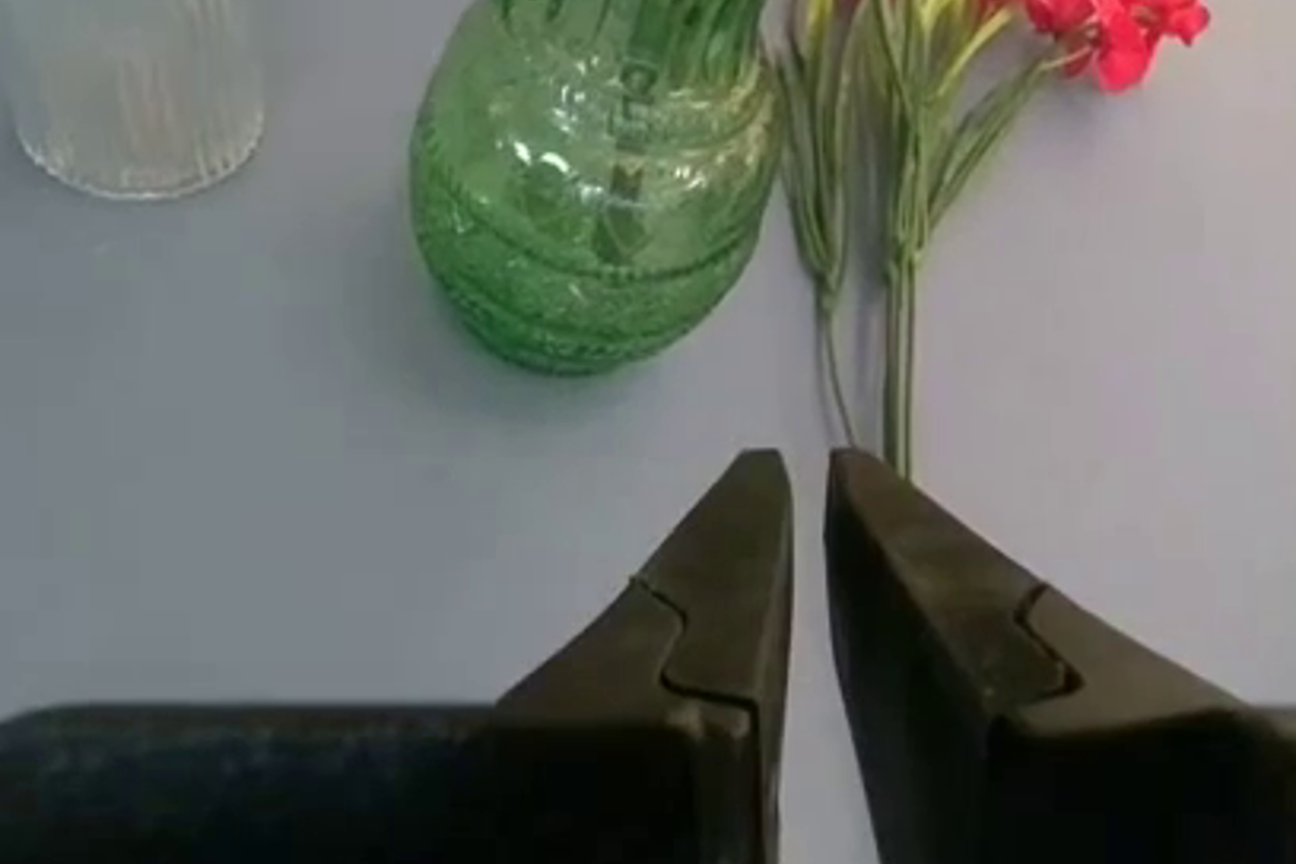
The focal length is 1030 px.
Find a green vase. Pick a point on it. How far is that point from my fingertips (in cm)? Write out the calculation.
Where the fingertips would meet: at (813, 498), depth ~ 10.9 cm
Green vase: at (605, 106), depth ~ 17.3 cm
Forward = object depth - fingertip depth = 17.3 - 10.9 = 6.4 cm
Right of the fingertips ~ -2.9 cm
Down from the fingertips ~ -5.5 cm
Total distance = sqrt(forward**2 + right**2 + down**2) = sqrt(6.4**2 + (-2.9)**2 + (-5.5)**2) = 8.9 cm
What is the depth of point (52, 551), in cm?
19.0
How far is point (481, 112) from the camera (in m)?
0.18
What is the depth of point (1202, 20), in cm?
35.4
